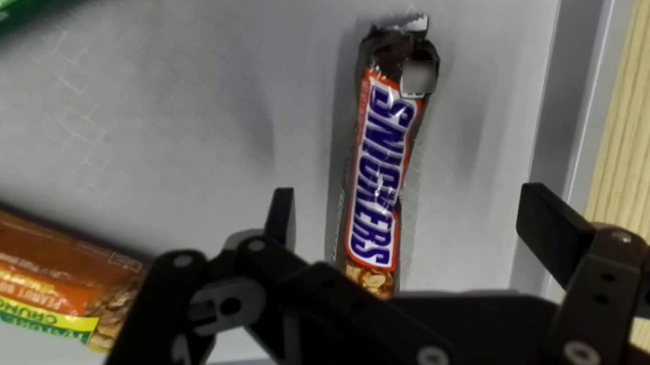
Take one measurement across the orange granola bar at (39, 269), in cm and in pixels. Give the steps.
Physical size ≈ 4.1 cm
Edge pixels: (20, 325), (54, 230)
Size in pixels = √((54 - 20)² + (325 - 230)²) = 101 px
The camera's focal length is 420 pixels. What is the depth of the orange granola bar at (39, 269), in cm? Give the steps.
Distance = focal length · physical size / size in pixels = 420 · 4.1 / 101 = 17.0 cm
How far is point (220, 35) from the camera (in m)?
0.164
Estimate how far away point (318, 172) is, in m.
0.191
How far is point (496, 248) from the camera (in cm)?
21.8
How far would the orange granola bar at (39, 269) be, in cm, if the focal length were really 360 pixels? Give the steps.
Distance = focal length · physical size / size in pixels = 360 · 4.1 / 101 = 14.6 cm
